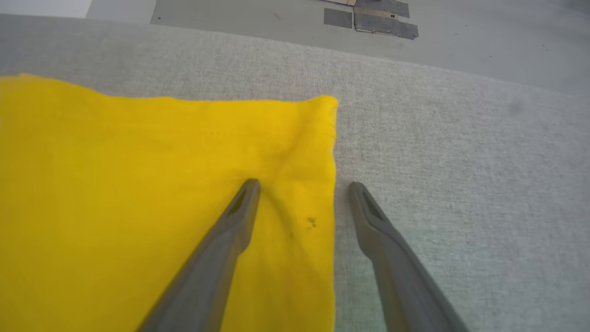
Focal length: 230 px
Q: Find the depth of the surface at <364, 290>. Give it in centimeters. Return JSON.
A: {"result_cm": 10.6}
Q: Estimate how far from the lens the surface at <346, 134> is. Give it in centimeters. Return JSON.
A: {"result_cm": 13.4}
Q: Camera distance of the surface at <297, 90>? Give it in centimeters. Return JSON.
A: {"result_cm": 14.1}
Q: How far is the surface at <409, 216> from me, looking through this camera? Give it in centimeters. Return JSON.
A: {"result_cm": 11.9}
